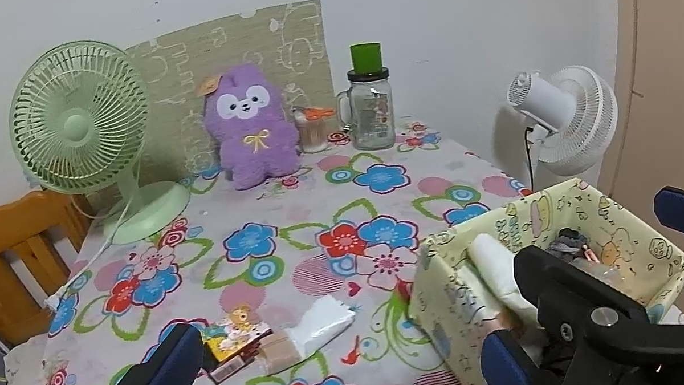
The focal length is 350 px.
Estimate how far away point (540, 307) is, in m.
0.09
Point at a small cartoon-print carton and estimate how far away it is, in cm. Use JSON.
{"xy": [236, 334], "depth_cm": 30.1}
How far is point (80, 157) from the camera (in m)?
0.36
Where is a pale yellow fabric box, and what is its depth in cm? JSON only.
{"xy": [450, 286], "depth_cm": 21.9}
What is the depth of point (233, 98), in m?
0.55
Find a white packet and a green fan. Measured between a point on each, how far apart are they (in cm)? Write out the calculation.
White packet: pixel (321, 326), depth ≈ 29.8 cm
Green fan: pixel (76, 127), depth ≈ 33.9 cm
Offset in the image plane ≈ 38.2 cm
Depth offset = 33.9 - 29.8 = 4.1 cm
Total distance = √(offset in the image plane² + depth offset²) = √(38.2² + 4.1²) = 38.4 cm
